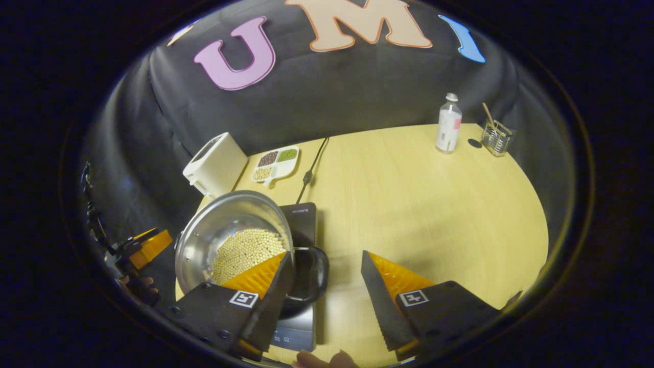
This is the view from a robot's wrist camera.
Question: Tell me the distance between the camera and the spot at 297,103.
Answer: about 0.44 metres

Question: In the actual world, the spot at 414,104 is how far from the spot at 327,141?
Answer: about 0.34 metres

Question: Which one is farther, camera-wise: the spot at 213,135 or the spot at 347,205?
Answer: the spot at 213,135

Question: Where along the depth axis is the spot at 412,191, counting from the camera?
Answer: about 0.33 metres

